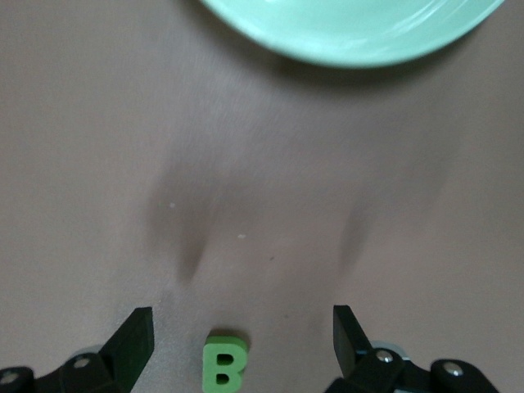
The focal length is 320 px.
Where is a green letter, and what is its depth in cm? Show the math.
Position in the image: (224, 352)
Opposite edges: (203, 364), (245, 365)
Apparent size = sqrt((245 - 203)**2 + (365 - 364)**2) = 42 px
True size ~ 2.4 cm
Distance from the camera = focal length * true size / apparent size = 320 * 2.4 / 42 = 18.3 cm
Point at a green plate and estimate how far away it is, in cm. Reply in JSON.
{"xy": [339, 33], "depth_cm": 16.4}
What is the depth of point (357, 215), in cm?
18.3
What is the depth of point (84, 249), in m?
0.176
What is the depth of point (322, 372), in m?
0.192
